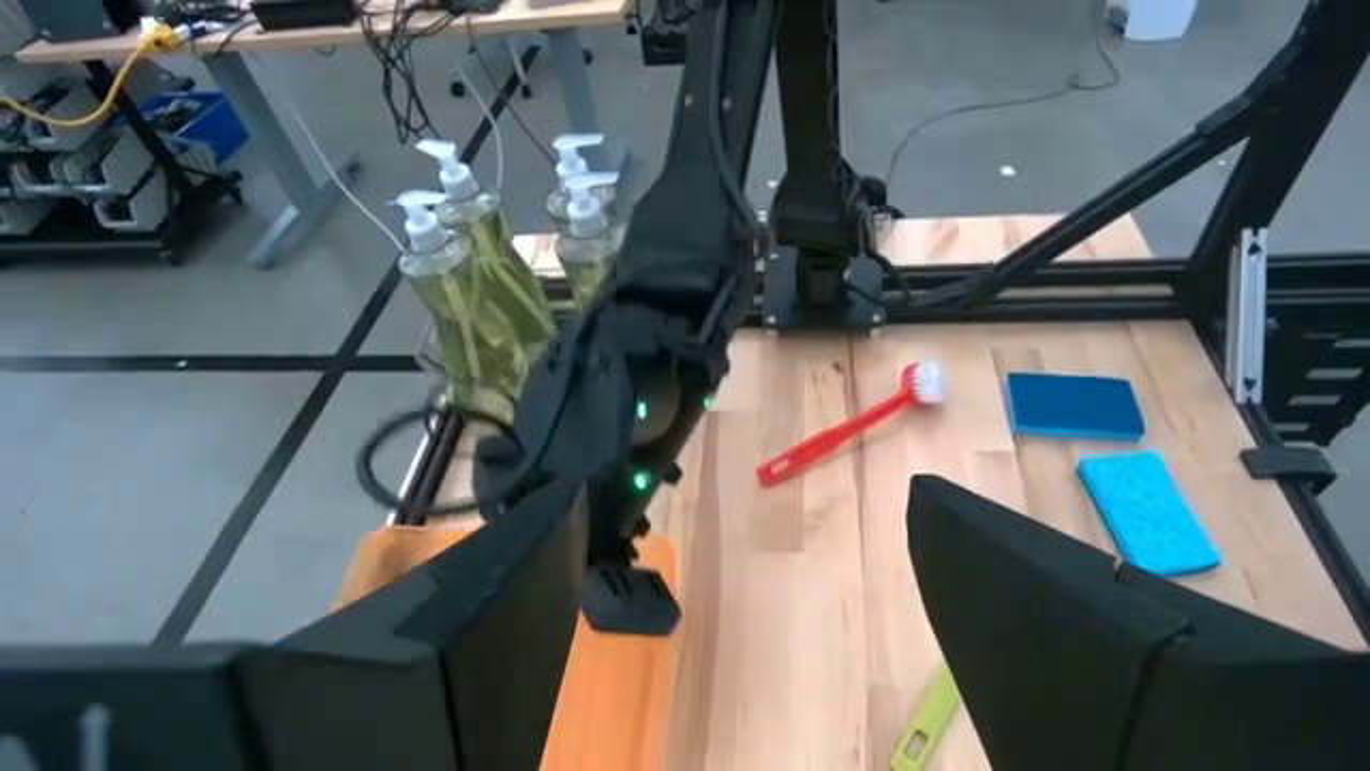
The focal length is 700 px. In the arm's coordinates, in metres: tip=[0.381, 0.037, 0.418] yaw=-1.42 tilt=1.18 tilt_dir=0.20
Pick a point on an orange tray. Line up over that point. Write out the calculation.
Orange tray: at (606, 737)
Where the gripper would land: below the picture
Offset right in the picture ≈ -0.123 m
Offset up in the picture ≈ 0.125 m
Picture right, in the arm's axes = (cos(yaw), sin(yaw)) = (cos(-1.42), sin(-1.42)) = (0.150, -0.989)
Picture up, in the arm's axes = (-sin(yaw), cos(yaw)) = (0.989, 0.150)
Move = offset right * picture right + offset up * picture up = -0.123 * (0.150, -0.989) + 0.125 * (0.989, 0.150) = (0.105, 0.140) m
Target = tip + move = (0.381, 0.037) + (0.105, 0.140) = (0.486, 0.177) m
Length of the move = sqrt(0.105^2 + 0.140^2) = 0.175 m
Lined up before the move (within 0.02 m)? 0.175 >= 0.02, so no
